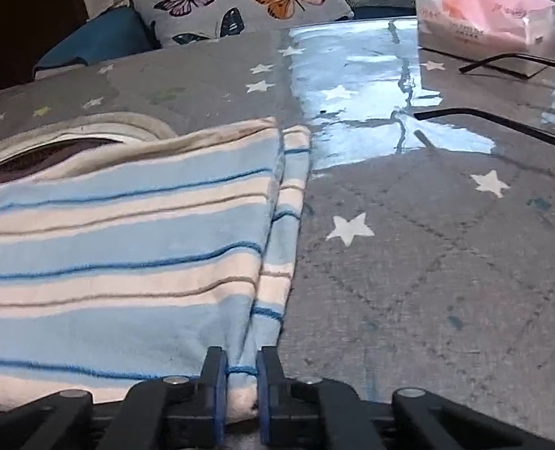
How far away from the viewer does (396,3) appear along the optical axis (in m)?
1.642

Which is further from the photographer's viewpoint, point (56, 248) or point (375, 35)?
point (375, 35)

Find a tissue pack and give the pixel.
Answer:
(490,11)

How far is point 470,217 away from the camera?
0.229m

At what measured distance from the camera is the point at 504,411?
14.7 cm

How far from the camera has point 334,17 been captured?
1425 mm

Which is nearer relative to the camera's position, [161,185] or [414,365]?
[414,365]

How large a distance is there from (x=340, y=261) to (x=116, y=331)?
0.351 ft

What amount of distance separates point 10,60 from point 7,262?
2.515 m

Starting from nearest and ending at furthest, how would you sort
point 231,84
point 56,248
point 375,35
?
1. point 56,248
2. point 231,84
3. point 375,35

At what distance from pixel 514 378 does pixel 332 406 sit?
10.7 cm

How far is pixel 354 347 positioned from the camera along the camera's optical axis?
0.594 feet

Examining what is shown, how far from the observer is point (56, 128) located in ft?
1.377

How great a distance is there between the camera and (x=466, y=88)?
348 mm

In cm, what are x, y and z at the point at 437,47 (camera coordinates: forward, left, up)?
(41.2, -15.5, 17.0)

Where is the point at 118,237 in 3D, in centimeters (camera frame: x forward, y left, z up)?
(24.7, 8.6, -0.7)

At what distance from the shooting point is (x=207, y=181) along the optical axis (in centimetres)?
26.9

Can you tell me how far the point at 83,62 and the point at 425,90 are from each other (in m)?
1.132
